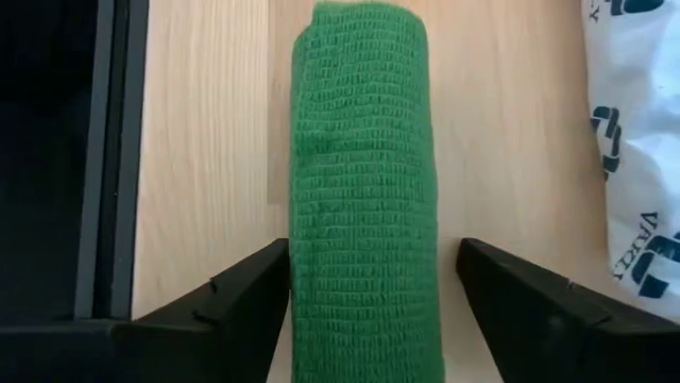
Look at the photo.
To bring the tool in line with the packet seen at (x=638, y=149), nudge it right.
